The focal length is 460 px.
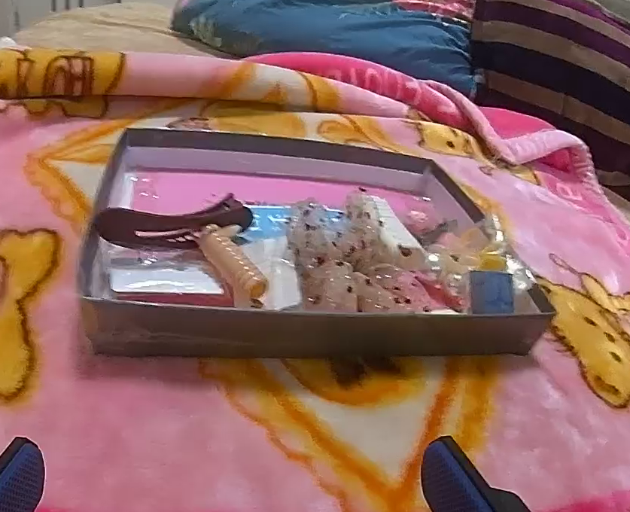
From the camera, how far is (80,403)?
194 mm

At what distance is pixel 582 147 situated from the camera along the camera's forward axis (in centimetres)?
67.2

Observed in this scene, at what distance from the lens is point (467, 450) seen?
0.761 ft

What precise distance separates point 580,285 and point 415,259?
9.03 inches

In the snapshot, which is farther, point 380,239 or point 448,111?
point 448,111

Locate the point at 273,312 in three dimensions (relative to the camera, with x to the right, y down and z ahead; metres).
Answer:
(-0.020, 0.028, 0.225)

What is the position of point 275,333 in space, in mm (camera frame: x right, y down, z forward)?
(-20, 39, 235)

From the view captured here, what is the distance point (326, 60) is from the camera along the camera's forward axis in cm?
62.6

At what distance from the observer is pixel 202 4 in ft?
2.918

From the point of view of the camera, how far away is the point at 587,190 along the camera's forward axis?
26.38 inches

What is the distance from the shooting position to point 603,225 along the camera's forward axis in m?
0.513

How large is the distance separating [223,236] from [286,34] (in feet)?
1.928

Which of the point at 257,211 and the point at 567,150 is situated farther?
the point at 567,150

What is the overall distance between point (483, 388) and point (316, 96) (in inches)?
16.71

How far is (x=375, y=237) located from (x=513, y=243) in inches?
8.23

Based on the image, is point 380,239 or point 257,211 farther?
point 257,211

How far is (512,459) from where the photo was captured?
9.17 inches

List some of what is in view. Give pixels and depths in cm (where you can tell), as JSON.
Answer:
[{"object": "sheer spotted bow", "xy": [344, 266], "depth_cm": 28.0}, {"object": "small blue box", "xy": [493, 288], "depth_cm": 29.5}, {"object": "shallow grey box", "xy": [305, 331], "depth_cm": 24.0}, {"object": "tan ribbed clip", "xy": [238, 266], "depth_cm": 25.9}, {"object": "dark red hair clip", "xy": [171, 225], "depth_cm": 27.4}, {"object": "purple striped blanket", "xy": [599, 62]}]
